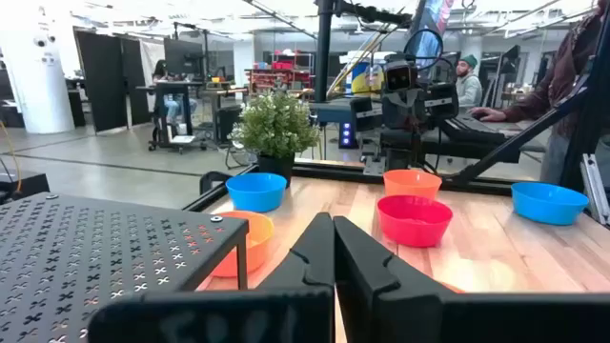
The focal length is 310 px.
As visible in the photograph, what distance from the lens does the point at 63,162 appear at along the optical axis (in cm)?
311.4

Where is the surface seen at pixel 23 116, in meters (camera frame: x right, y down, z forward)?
(-3.541, -0.719, 3.803)

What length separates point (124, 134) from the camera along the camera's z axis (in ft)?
13.505

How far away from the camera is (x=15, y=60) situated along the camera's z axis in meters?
3.553

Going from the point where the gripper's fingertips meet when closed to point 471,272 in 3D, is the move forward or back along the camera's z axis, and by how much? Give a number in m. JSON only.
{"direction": "forward", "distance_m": 0.356}

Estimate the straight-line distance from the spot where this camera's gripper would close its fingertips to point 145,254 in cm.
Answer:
16.1

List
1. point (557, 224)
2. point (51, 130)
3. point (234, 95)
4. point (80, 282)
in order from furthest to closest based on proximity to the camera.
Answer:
point (51, 130), point (234, 95), point (557, 224), point (80, 282)

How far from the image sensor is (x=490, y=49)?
2682 mm

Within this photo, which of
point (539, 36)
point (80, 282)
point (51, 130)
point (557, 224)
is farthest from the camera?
point (51, 130)

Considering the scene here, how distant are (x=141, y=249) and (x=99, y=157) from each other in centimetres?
370.2

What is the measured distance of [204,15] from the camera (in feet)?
12.377

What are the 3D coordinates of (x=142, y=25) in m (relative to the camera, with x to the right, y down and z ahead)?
(-2.181, -1.970, 4.033)

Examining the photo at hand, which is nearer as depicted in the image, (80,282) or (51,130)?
(80,282)

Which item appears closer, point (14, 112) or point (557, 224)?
point (557, 224)

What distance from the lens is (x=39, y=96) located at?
12.349ft

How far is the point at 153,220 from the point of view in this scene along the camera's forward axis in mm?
256

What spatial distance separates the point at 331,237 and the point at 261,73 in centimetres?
321.2

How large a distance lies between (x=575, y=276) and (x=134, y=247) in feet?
1.904

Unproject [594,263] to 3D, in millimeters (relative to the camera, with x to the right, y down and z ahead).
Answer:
(453, 141, 483)

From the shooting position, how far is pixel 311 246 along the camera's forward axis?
7.9 cm

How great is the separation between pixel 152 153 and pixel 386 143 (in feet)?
10.620

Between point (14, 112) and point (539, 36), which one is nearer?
point (539, 36)

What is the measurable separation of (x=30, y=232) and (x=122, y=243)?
0.080 m

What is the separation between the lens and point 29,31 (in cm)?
356.0

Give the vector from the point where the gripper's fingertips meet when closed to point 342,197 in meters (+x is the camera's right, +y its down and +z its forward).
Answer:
(0.066, 0.031, 0.562)

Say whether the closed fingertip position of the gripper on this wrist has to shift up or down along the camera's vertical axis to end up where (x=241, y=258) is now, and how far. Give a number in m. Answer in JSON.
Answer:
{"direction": "down", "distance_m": 0.052}

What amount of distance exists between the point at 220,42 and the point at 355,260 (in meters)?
4.240
